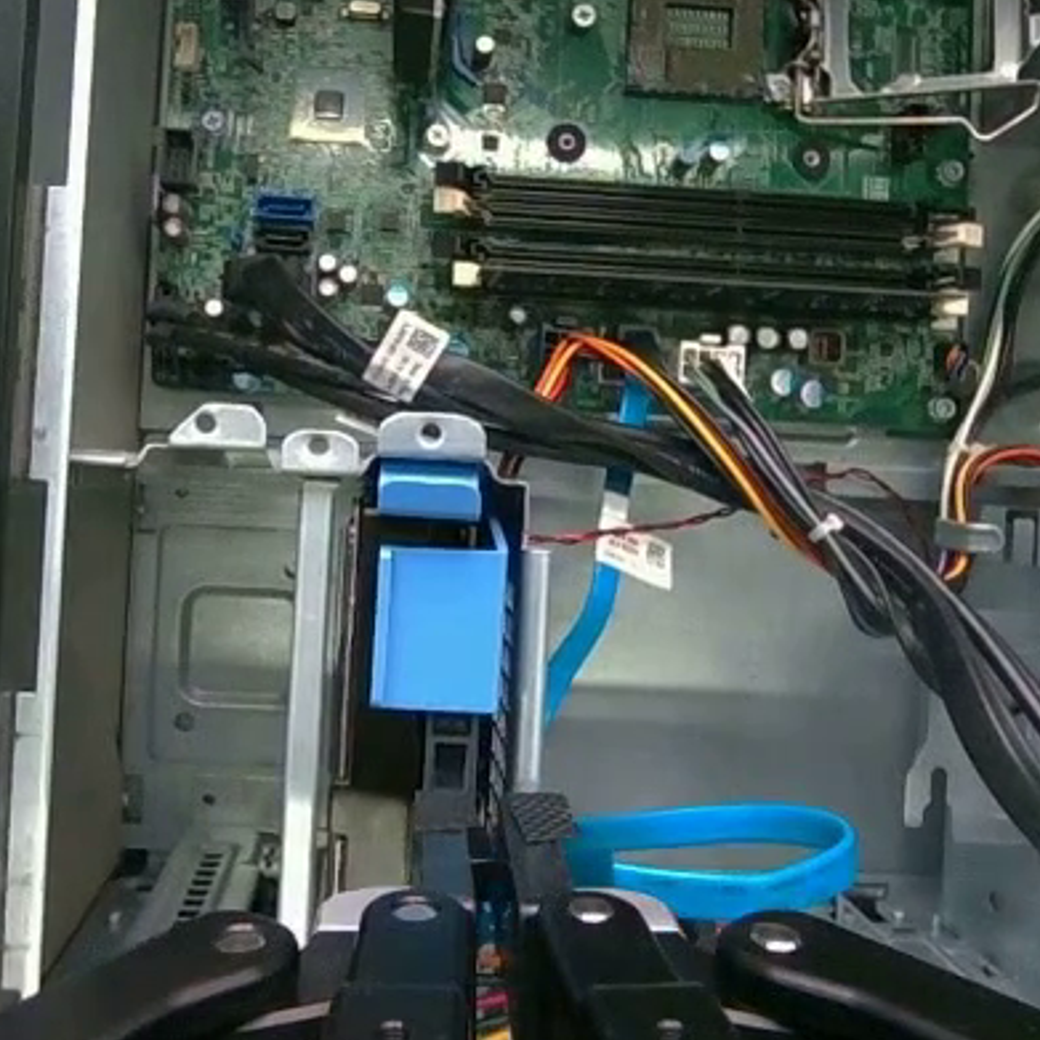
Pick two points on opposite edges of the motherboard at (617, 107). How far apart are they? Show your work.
Physical size ≈ 22.4 cm
Endpoints: (164, 104), (925, 110)
Size in the image = √((925 - 164)² + (110 - 104)²) = 761 px
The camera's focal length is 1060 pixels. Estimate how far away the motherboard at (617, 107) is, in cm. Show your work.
Distance from the camera = focal length × physical size / size in the image = 1060 × 22.4 / 761 = 31.2 cm
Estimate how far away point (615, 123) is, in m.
0.32
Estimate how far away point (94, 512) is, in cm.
26.9
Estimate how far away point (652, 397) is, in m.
0.28
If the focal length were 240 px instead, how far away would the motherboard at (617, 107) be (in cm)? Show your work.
Distance from the camera = focal length × physical size / size in the image = 240 × 22.4 / 761 = 7.1 cm
